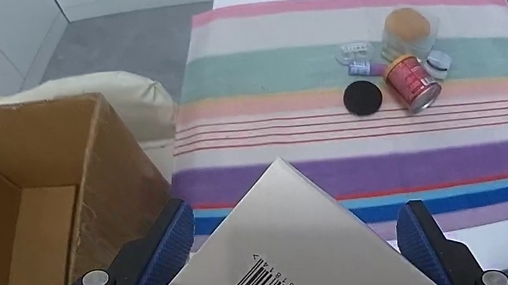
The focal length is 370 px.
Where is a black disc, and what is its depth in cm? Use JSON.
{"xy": [363, 99], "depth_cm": 50.0}
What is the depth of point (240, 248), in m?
0.077
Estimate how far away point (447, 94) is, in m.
0.500
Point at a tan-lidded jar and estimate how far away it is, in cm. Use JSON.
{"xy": [408, 32], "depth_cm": 51.6}
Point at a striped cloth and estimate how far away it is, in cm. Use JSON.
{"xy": [368, 152], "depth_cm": 46.4}
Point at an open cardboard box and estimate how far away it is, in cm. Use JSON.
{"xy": [15, 205], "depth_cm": 47.1}
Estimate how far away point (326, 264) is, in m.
0.074
